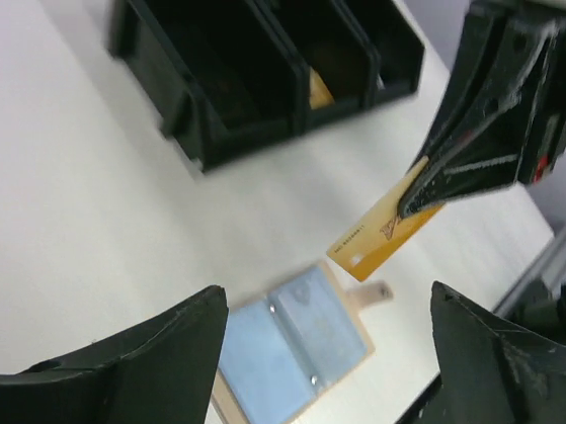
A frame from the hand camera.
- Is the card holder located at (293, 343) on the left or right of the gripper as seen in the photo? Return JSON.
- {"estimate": "left"}
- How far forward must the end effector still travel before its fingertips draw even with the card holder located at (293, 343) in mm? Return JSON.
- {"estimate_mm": 73}
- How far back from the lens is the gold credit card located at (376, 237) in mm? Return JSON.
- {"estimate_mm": 262}
